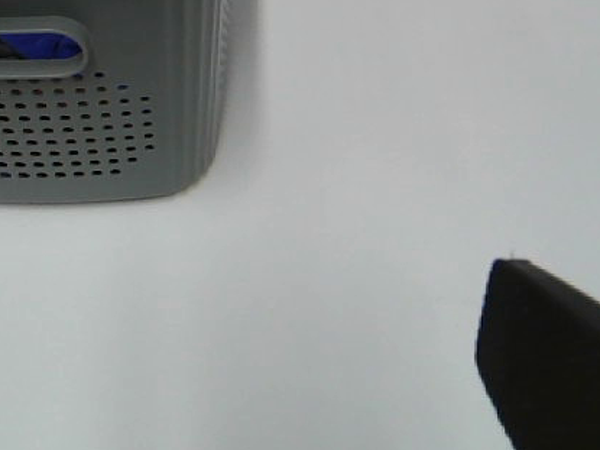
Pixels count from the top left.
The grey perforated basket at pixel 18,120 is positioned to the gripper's left.
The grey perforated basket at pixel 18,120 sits 35.9 cm from the camera.
